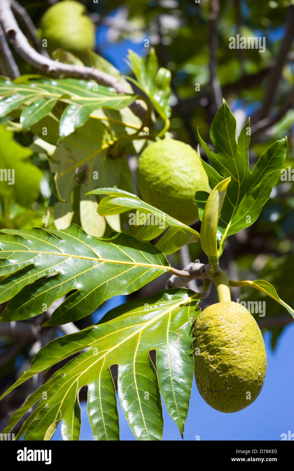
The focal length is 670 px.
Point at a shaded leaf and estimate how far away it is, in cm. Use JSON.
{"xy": [146, 220], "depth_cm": 111.1}
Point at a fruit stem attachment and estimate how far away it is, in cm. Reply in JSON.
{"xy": [222, 287], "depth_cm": 97.2}
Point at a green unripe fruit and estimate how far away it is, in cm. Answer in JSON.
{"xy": [228, 356], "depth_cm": 89.3}
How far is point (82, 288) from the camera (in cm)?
98.0
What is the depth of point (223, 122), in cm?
101.3
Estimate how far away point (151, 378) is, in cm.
91.8
